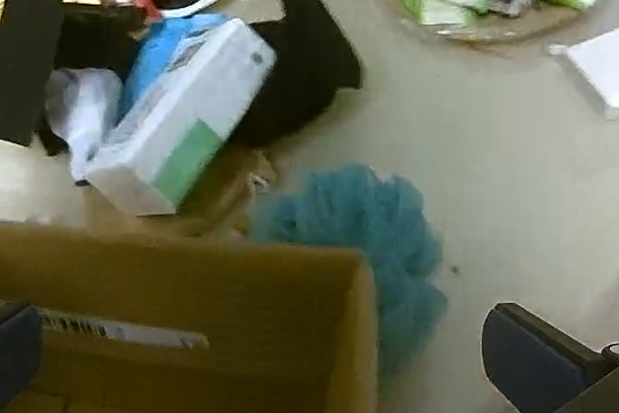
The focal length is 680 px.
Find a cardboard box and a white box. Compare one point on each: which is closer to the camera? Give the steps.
Cardboard box: pixel (195, 362), depth ≈ 29.8 cm
White box: pixel (181, 122), depth ≈ 42.9 cm
Compare the depths: 29.8 < 42.9
Closer: cardboard box
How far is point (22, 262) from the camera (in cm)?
28.1
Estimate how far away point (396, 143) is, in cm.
51.7
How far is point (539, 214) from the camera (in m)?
0.450
